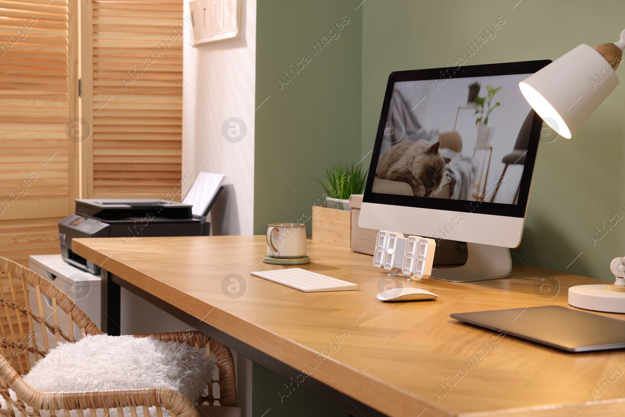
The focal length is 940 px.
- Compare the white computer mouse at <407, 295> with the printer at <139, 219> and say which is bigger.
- The printer.
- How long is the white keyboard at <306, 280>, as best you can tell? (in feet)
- 0.8 feet.
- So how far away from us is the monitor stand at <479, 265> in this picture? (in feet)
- 7.3 feet.
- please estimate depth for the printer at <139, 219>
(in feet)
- 9.9 feet.
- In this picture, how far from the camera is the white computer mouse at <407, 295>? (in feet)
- 6.2 feet.
